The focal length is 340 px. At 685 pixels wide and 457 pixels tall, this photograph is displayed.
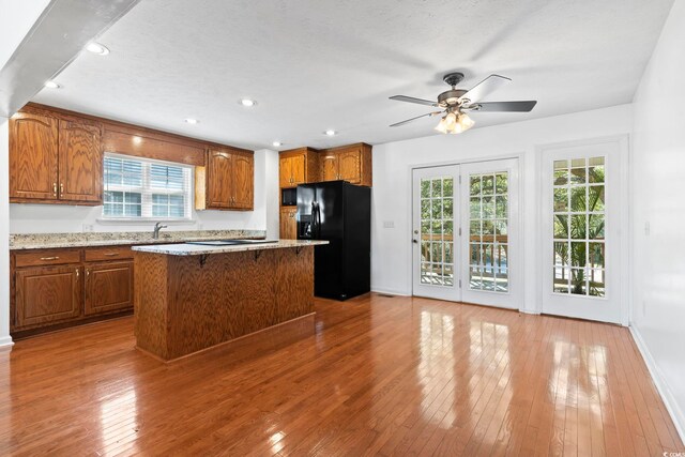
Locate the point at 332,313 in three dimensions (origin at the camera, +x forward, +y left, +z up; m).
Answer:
(4.39, 0.13, -1.08)

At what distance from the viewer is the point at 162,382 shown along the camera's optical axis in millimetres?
2455

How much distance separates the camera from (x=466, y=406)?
2.13 m

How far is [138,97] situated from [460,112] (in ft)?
10.5

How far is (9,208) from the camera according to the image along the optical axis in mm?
3480

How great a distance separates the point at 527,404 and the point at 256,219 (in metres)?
4.92

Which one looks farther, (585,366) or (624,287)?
(624,287)

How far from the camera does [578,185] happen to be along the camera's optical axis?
405 centimetres

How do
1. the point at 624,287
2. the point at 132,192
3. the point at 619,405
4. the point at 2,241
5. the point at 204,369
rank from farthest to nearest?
the point at 132,192 → the point at 624,287 → the point at 2,241 → the point at 204,369 → the point at 619,405

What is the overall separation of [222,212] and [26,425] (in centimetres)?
421

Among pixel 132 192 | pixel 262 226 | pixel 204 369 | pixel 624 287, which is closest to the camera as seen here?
pixel 204 369

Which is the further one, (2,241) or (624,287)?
(624,287)

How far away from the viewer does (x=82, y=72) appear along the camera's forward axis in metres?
2.93

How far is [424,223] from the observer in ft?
17.4

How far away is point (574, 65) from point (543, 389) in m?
2.55

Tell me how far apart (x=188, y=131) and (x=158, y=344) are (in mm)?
3065

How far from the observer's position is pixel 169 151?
4.91m

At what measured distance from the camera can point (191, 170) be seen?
17.9 feet

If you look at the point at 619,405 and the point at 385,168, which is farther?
the point at 385,168

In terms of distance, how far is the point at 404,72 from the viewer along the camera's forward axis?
116 inches

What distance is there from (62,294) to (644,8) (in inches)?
213

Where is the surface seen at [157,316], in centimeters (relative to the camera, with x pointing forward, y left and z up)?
(291, 156, -74)

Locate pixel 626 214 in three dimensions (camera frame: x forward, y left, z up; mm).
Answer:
(3768, -3112, 152)
